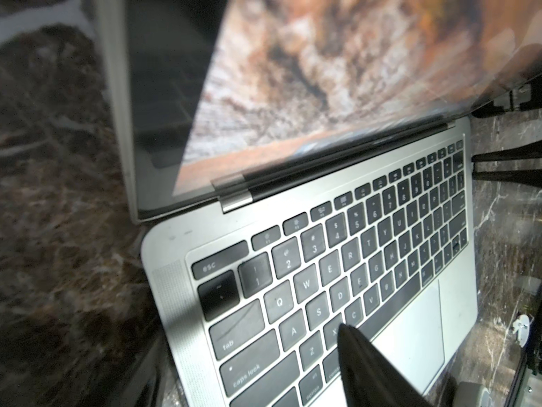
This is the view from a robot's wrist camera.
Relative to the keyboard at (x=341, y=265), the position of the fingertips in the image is lower.
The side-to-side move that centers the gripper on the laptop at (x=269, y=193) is 8 mm right.
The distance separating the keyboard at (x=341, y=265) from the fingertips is 73 mm.
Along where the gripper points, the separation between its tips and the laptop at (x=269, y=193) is 43 mm.
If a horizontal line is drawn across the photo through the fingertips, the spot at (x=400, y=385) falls below it.
